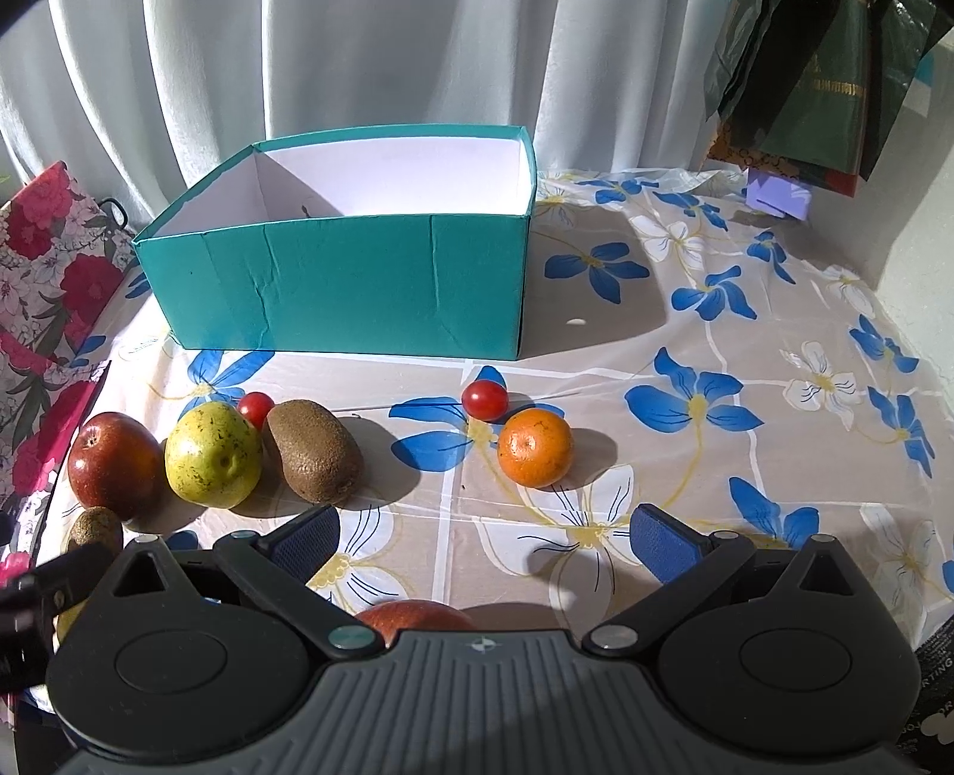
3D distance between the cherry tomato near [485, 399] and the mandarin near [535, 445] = 53 mm
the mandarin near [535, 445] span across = 39 mm
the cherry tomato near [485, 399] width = 28 mm
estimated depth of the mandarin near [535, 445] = 223 mm
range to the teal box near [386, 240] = 239 mm
